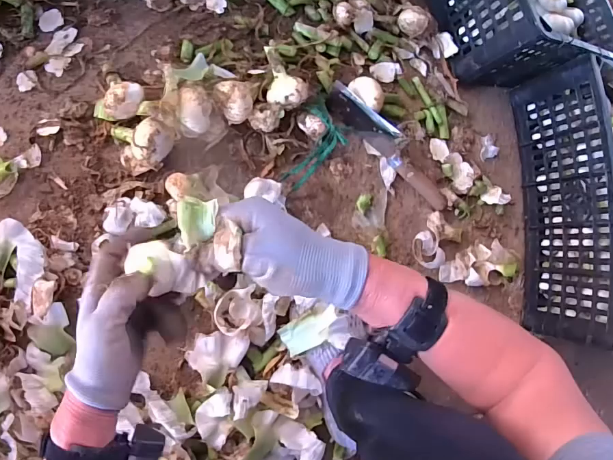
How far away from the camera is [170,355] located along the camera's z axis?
1.659ft

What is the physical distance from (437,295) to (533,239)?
1.427 feet

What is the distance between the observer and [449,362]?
0.317m

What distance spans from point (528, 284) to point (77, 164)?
0.714 m

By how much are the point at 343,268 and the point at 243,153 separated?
28.9 cm

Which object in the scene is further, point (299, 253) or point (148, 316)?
point (148, 316)

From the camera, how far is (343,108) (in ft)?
1.851

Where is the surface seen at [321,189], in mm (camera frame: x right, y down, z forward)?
(21, -55, 575)

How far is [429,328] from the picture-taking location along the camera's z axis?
1.026 feet

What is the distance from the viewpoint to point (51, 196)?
1.534 feet

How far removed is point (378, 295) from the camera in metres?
0.313

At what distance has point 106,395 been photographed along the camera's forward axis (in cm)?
26.4

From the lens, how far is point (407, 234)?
24.09 inches

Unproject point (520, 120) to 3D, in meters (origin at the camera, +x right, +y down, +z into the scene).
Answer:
(0.383, -0.198, 0.651)

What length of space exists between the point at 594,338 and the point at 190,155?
61.9cm

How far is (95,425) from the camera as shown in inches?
10.31

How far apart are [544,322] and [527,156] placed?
26.9cm

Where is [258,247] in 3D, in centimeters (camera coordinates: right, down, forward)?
(-3.4, 1.2, 29.4)

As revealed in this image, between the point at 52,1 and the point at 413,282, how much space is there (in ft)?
1.922
